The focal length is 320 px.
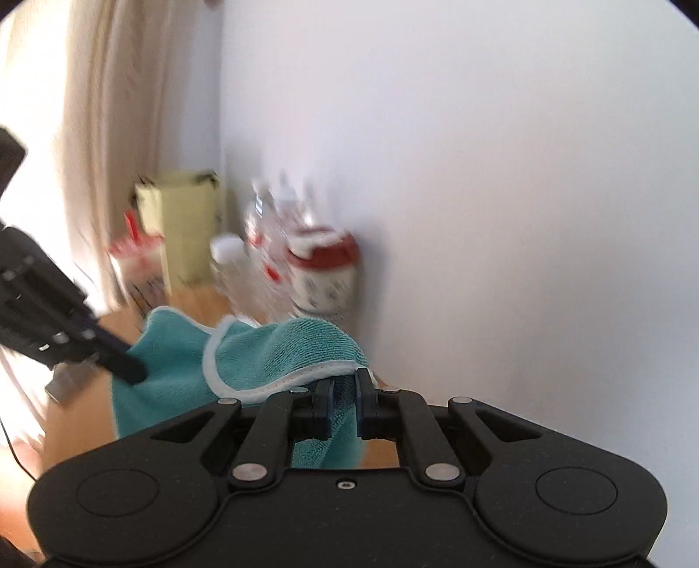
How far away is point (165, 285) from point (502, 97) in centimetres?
47.7

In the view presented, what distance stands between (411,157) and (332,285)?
0.166m

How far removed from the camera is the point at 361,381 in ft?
0.373

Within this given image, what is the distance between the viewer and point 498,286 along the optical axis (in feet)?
0.819

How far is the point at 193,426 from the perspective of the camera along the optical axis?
0.075m

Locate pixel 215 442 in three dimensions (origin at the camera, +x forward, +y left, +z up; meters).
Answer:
(0.067, 0.031, -0.037)

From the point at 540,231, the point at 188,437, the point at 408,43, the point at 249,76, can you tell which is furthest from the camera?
the point at 249,76

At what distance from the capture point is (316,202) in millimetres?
466

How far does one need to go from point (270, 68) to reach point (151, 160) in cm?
58.5

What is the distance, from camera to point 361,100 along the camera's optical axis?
13.25 inches

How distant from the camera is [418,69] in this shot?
0.260 metres

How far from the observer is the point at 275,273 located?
1.438 ft

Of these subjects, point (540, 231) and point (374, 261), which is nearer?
point (540, 231)

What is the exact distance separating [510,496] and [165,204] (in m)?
0.711

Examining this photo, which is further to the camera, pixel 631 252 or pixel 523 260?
pixel 523 260

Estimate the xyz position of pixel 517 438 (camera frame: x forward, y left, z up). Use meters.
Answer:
(0.069, -0.043, -0.038)

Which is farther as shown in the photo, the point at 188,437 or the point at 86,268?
the point at 86,268

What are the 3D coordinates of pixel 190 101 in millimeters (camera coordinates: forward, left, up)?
(812, 481, 561)

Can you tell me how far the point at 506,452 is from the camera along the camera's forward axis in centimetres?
5.9

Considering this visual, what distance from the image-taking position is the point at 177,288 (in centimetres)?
65.8

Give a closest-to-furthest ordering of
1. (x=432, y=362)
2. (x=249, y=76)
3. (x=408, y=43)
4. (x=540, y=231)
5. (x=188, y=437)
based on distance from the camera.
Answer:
(x=188, y=437) < (x=540, y=231) < (x=408, y=43) < (x=432, y=362) < (x=249, y=76)

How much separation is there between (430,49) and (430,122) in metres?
0.074

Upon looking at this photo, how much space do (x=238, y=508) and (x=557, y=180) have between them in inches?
9.40
